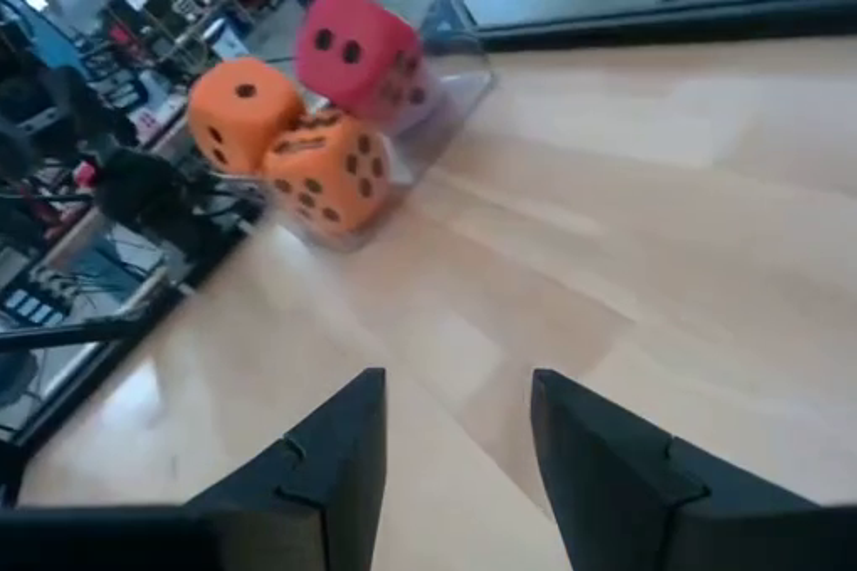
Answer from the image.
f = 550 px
From the image, the width of the dice near (246,103) is estimated at 8.4 centimeters.
The dice near (246,103) is at a depth of 46.2 centimeters.
